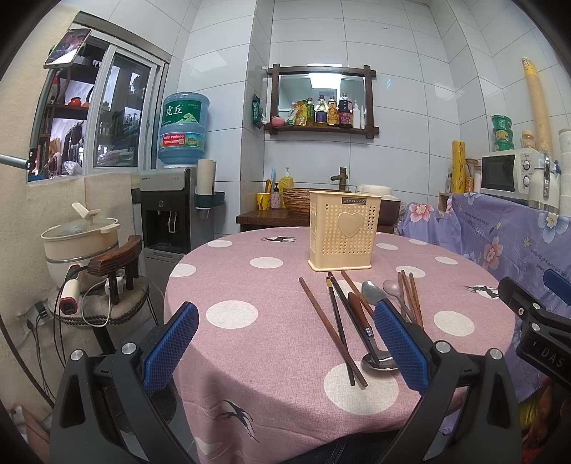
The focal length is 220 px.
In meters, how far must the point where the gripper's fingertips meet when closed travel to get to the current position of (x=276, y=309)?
0.174

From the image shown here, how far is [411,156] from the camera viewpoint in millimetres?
1257

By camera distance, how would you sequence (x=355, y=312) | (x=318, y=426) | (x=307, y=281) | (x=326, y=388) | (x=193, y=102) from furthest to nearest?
(x=193, y=102) → (x=307, y=281) → (x=355, y=312) → (x=326, y=388) → (x=318, y=426)

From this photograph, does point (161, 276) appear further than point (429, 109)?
No

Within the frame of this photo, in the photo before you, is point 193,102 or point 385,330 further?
point 193,102

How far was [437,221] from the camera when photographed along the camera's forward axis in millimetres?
880

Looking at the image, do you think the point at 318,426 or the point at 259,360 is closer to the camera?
the point at 318,426

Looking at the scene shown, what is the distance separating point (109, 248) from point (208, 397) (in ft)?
1.756

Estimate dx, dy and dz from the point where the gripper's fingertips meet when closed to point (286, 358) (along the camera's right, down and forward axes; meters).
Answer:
(0.001, 0.086, 0.070)

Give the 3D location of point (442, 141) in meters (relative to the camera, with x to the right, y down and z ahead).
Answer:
(1.131, -0.707, 1.171)

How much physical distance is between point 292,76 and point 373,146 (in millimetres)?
781

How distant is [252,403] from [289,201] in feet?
3.364

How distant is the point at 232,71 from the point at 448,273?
137.8 cm

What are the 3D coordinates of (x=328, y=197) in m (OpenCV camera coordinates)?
(0.077, -0.077, 0.391)

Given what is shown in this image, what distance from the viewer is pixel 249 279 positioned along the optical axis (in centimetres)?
38.5

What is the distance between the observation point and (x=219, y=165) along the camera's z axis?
112.2cm

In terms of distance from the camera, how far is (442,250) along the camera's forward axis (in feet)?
1.902

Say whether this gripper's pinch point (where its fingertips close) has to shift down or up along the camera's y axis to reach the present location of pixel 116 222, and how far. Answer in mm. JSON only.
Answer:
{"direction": "up", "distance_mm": 86}

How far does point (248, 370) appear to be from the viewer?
179mm

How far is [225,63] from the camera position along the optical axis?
96.0 centimetres

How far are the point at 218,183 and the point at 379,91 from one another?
1263 mm

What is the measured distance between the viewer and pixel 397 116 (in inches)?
47.41

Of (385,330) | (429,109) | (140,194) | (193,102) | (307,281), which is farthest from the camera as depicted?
(429,109)

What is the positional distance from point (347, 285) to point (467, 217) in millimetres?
1069

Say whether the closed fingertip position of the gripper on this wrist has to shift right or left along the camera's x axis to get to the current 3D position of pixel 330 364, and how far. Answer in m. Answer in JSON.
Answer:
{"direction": "right", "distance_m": 0.044}

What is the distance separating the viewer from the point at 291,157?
1424mm

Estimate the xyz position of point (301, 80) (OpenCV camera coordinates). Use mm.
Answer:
(107, -1147, 1277)
